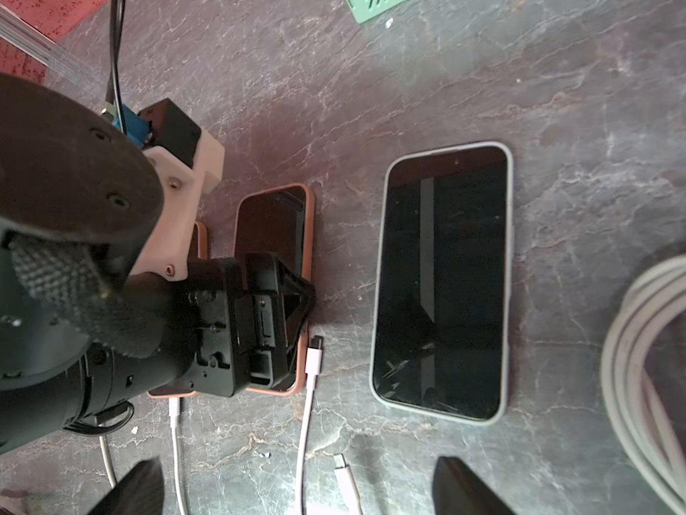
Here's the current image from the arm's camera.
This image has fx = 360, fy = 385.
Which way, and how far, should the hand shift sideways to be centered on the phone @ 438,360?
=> 0.083 metres right
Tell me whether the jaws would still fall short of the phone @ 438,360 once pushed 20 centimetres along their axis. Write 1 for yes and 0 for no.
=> 0
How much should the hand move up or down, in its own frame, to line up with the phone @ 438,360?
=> 0.043 metres down
